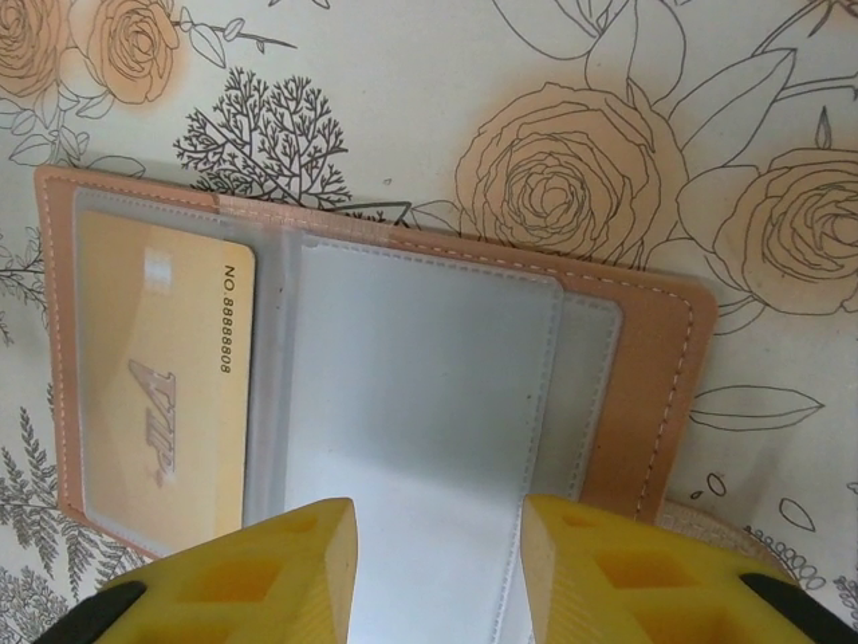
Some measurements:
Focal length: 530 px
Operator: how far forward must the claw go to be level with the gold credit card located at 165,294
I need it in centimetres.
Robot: around 5.1cm
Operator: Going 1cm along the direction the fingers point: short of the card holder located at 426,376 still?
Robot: yes
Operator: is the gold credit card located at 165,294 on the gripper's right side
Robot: no
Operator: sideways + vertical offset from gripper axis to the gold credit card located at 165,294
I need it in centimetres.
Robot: left 6.7cm, up 2.3cm
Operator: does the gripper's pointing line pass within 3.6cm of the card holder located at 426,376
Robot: yes
